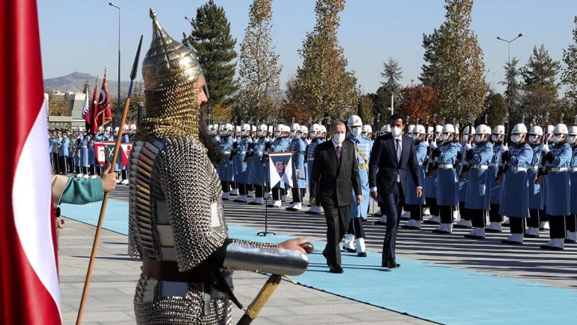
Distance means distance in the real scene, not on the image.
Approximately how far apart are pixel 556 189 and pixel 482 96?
30213 millimetres

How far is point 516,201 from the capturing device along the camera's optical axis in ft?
52.2

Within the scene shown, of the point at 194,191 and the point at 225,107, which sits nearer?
the point at 194,191

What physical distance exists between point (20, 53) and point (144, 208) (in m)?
1.38

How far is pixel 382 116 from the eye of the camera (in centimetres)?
7850

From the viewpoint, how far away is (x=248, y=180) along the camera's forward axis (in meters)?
25.9

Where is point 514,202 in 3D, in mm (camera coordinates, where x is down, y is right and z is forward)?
(716, 4013, 15938)

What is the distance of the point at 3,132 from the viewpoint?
2.19 metres

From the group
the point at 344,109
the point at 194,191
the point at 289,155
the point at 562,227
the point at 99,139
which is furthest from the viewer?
the point at 344,109

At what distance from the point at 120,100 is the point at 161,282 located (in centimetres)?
6998

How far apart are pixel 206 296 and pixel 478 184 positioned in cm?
1454

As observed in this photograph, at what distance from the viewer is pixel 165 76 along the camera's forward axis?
360cm

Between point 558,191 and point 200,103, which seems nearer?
point 200,103

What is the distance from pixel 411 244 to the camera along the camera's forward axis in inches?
601

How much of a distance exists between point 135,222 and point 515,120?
2608 inches

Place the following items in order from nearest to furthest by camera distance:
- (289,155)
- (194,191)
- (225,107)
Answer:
(194,191) → (289,155) → (225,107)

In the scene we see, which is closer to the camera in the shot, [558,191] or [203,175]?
[203,175]

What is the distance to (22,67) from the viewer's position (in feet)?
7.16

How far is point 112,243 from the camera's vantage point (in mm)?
14391

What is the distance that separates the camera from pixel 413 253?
13.9 meters

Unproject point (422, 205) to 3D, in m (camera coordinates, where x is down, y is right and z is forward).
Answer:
(0.96, 2.99, 20.08)

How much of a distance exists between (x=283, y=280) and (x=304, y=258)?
24.6 feet

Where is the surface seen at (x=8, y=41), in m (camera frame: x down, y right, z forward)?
(-0.29, -0.68, 2.18)
